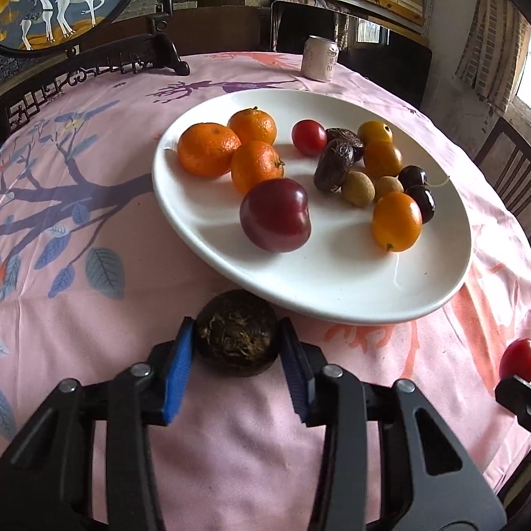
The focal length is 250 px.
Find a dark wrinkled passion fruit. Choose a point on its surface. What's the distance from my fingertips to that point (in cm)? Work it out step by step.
Where the fingertips would meet: at (235, 324), depth ≈ 13.1 cm
Dark wrinkled passion fruit: at (234, 327), depth ≈ 10.6 cm
Forward = object depth − fingertip depth = 10.6 − 13.1 = -2.5 cm
Right of the fingertips ≈ 0.0 cm
Down from the fingertips ≈ -0.5 cm
Straight-line distance = √(forward² + right² + down²) = √((-2.5)² + 0.0² + (-0.5)²) = 2.5 cm
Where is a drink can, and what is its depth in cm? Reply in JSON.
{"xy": [320, 52], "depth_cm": 31.6}
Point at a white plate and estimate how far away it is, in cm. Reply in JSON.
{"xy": [341, 277], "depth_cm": 13.8}
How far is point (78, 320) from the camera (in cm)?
12.4
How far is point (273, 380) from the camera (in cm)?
11.3
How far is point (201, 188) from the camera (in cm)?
16.8
